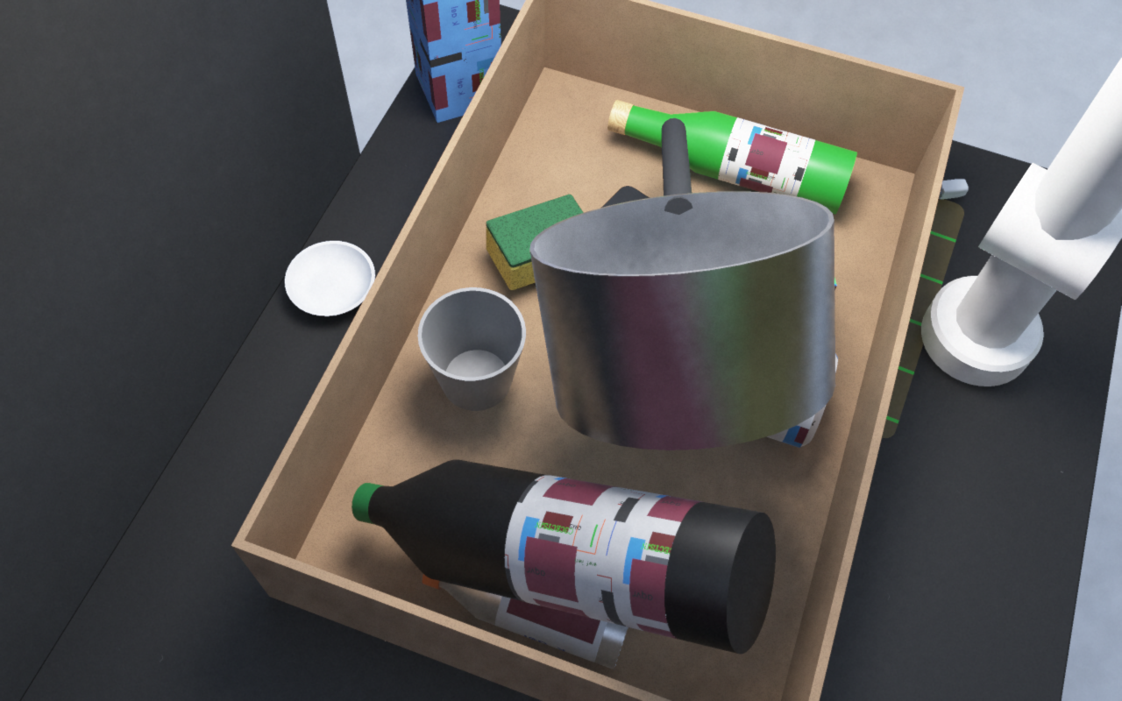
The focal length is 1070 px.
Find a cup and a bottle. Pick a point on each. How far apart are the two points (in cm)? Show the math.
Cup: at (472, 345), depth ≈ 92.6 cm
Bottle: at (748, 152), depth ≈ 98.2 cm
Offset in the image plane ≈ 30.6 cm
Depth offset = 98.2 - 92.6 = 5.6 cm
Straight-line distance = √(offset in the image plane² + depth offset²) = √(30.6² + 5.6²) = 31.1 cm
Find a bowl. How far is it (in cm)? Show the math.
Pixel: (330, 278)
Opposite edges: (311, 313), (346, 243)
Size in the image = √((346 - 311)² + (313 - 243)²) = 78 px
True size ≈ 7.3 cm
Depth = focal length × true size / size in the image = 1070 × 7.3 / 78 = 100.1 cm
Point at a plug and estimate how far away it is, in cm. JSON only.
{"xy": [953, 188], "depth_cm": 102.1}
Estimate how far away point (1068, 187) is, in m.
0.74
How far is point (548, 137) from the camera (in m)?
1.06
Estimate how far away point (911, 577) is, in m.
0.85
